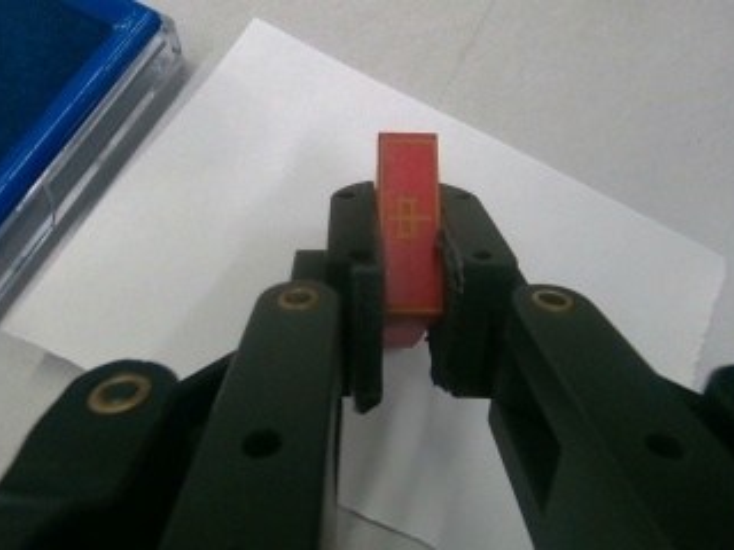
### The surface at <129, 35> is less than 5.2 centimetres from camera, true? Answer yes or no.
No.

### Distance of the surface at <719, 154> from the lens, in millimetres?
148 millimetres.

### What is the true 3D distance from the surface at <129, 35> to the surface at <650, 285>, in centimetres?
14.7 centimetres.

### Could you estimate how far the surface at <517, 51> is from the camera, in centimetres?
14.9 centimetres.

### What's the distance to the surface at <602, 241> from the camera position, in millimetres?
135 millimetres.

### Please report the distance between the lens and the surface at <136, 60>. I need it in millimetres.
119 millimetres.

